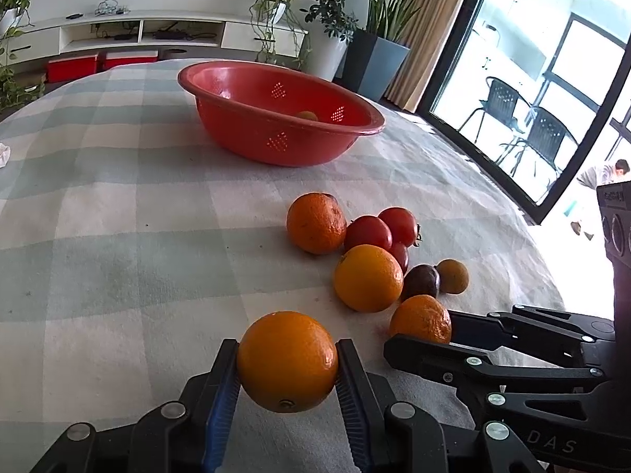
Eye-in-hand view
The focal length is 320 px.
- In this wrist-camera image, is the small red tomato at (399, 219) farther from the camera than the round orange at (286, 360) or closer to it? Format: JSON
- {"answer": "farther"}
- Hey, quick question: would the round orange at (286, 360) be too wide for the gripper if the fingers open to 2.2 cm? Format: JSON
- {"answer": true}
- To bring the red bowl at (271, 132) to the small red tomato at (399, 219), is the motion to the right or to the left in the image? Format: JSON
- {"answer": "right"}
